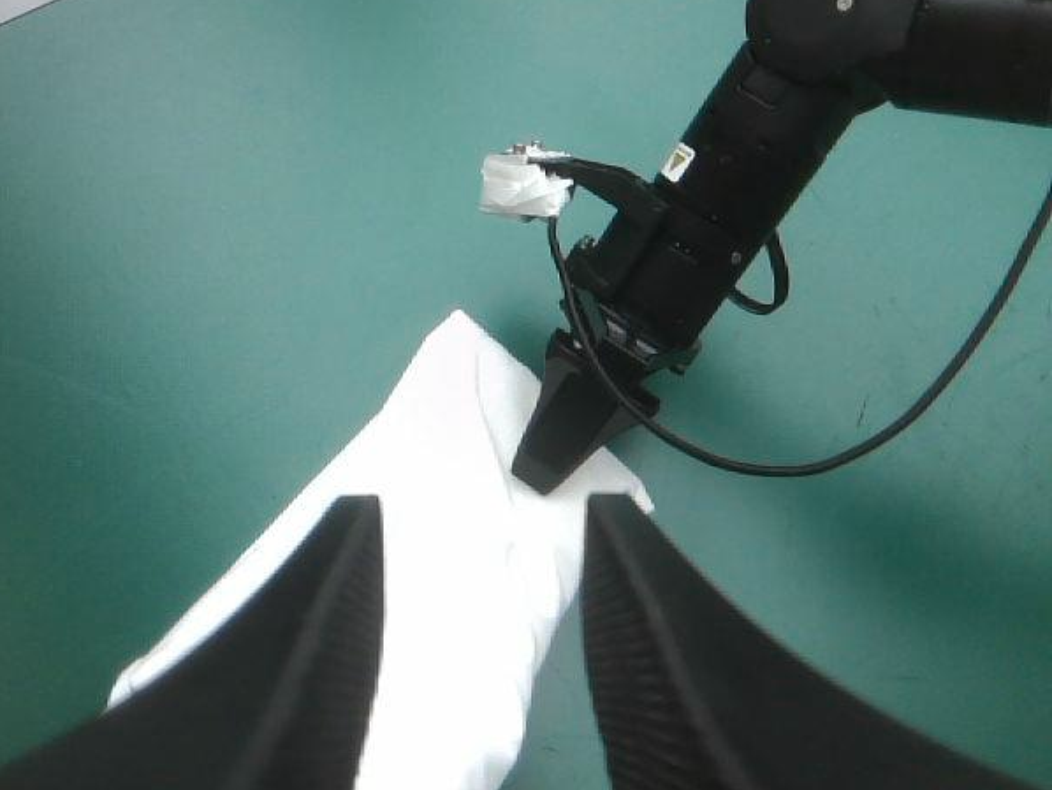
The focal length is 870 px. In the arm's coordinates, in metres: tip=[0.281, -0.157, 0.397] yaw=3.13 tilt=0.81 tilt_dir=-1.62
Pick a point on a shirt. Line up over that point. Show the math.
Shirt: pixel (403, 530)
Going straight down, the gripper lands at: (471, 688)
Offset right in the image ≈ -0.033 m
Offset up in the image ≈ 0.074 m
Image right, in the arm's axes = (cos(yaw), sin(yaw)) = (cos(3.13), sin(3.13)) = (-1.000, 0.012)
Image up, in the arm's axes = (-sin(yaw), cos(yaw)) = (-0.012, -1.000)
Move = offset right × image right + offset up × image up = -0.033 × (-1.000, 0.012) + 0.074 × (-0.012, -1.000) = (0.032, -0.074) m
New position = tip + move = (0.281, -0.157) + (0.032, -0.074) = (0.313, -0.231) m
Distance to move = √(0.032² + (-0.074)²) = 0.081 m
Lined up before moving (within 0.02 m)? 0.081 ≥ 0.02, so no
